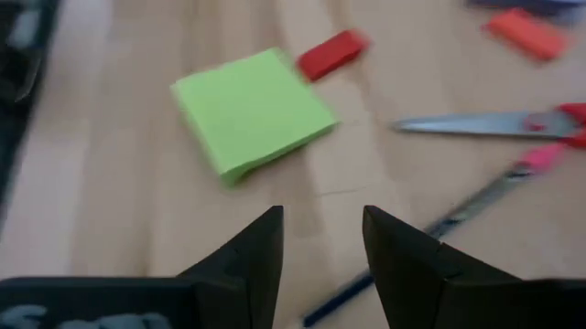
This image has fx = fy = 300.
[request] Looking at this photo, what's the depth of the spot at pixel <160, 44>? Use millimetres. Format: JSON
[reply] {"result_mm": 224}
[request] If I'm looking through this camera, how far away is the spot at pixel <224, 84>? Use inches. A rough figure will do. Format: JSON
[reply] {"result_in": 7}
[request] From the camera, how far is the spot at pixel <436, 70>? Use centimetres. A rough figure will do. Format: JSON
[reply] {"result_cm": 20}
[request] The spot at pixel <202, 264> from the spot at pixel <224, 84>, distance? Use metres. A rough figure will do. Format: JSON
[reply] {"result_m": 0.14}
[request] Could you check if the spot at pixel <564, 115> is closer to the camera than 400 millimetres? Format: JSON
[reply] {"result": true}
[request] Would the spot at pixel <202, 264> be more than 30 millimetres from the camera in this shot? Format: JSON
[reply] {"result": true}
